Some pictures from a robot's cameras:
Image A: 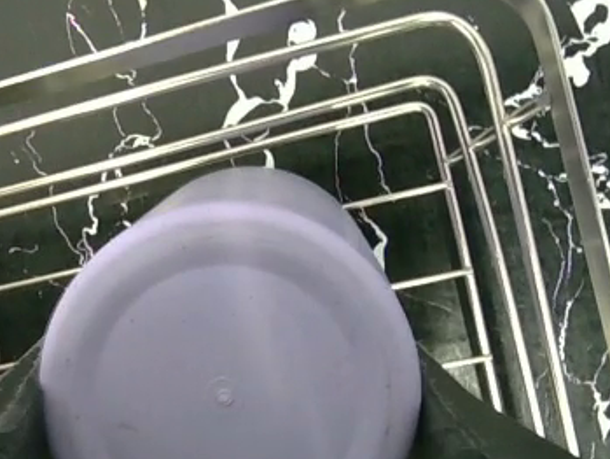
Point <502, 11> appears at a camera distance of 261mm.
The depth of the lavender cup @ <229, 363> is 109mm.
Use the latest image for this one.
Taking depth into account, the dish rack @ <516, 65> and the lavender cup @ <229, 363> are 194mm apart.
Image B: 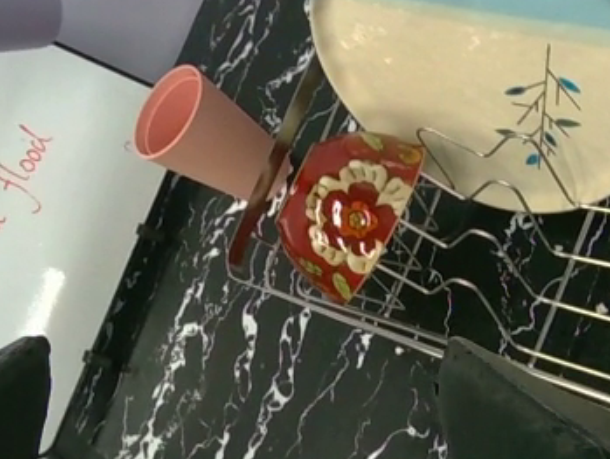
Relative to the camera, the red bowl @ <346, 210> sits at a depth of 402mm.
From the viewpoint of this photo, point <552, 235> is 447mm away.
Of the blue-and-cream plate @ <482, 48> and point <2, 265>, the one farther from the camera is point <2, 265>.
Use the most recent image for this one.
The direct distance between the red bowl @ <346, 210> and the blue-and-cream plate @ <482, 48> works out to 113mm.
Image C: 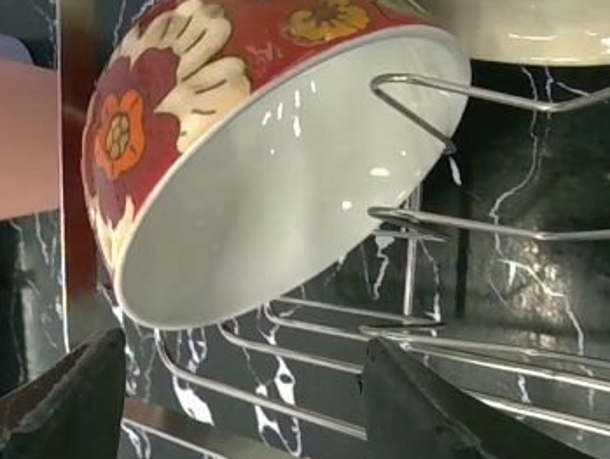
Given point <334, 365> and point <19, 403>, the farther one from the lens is point <334, 365>.
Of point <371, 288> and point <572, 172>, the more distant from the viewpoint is point <371, 288>.
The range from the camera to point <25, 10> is 402mm.
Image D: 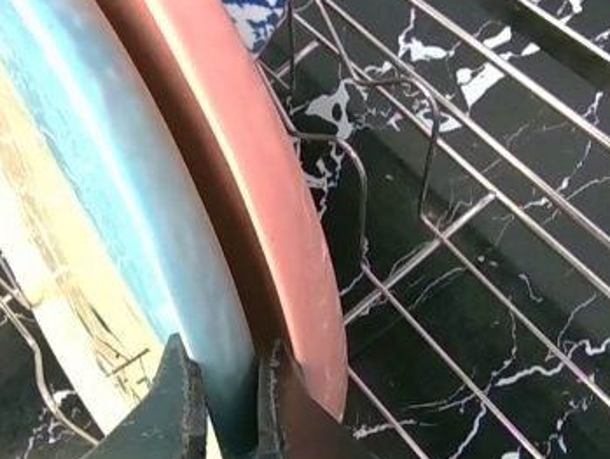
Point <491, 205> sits 296mm from the camera.
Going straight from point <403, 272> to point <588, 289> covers 71mm.
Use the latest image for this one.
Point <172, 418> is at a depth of 95mm.
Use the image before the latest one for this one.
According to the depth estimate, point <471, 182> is 256mm from the camera.
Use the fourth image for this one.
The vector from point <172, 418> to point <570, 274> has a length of 221mm.
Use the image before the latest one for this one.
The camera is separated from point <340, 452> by 297mm.
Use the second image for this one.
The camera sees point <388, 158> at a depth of 412mm.
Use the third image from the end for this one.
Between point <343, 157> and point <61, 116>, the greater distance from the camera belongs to point <61, 116>.
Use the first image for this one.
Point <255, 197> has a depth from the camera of 120mm.
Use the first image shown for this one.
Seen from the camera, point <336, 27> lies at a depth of 267mm.
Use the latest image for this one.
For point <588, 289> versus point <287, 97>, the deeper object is point <287, 97>.
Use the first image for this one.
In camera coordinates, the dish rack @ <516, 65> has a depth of 260mm.
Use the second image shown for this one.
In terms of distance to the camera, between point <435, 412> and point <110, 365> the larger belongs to point <110, 365>.
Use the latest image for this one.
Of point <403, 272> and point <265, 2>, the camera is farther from point <403, 272>.
